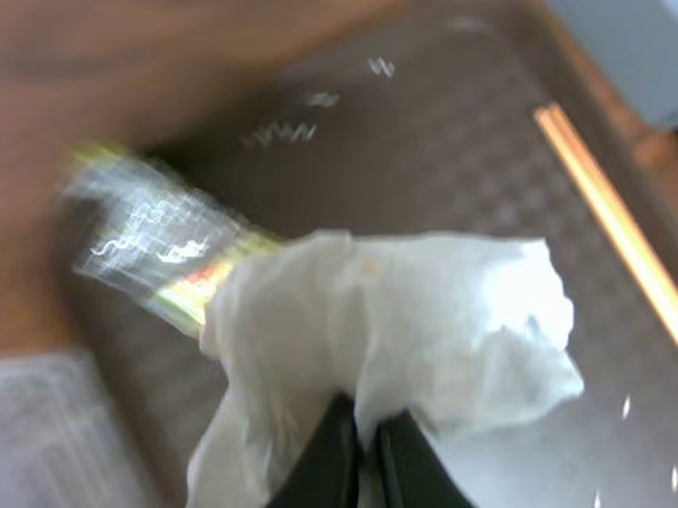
The photo places point x=413, y=34 at a depth of 25.9 cm.
The photo places point x=561, y=140 at a depth of 24.9 cm.
The photo places point x=264, y=196 at a depth of 25.2 cm.
The photo places point x=439, y=308 at a depth of 9.5 cm.
The photo places point x=269, y=419 at a depth of 8.9 cm.
The photo places point x=629, y=285 at a depth of 24.1 cm.
The camera's distance to point x=37, y=304 comes out to 25.1 cm.
